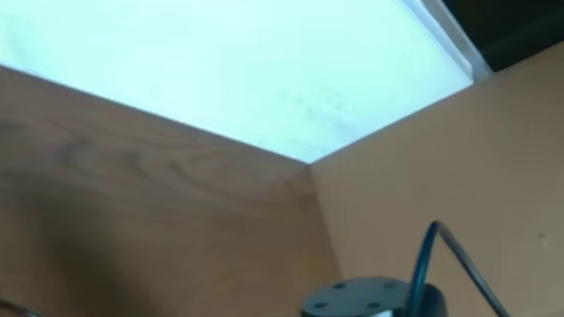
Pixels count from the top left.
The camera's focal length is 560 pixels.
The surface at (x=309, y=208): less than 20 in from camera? nope
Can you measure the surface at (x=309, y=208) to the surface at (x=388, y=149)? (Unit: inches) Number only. 7.3
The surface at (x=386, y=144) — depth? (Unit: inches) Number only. 41.0
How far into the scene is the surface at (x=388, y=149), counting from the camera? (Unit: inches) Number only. 40.9
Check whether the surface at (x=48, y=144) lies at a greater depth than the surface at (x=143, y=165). nope
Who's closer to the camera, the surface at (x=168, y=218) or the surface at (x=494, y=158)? surface at (x=168, y=218)
